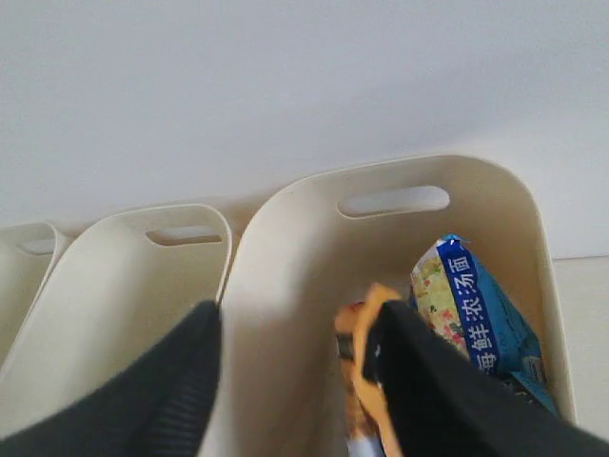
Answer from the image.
To line the gripper up with the circle bin at (309, 256), it needs to move 8mm right.
Depth-wise, along the approach, the circle bin at (309, 256) lies in front of the fingers by 217mm.
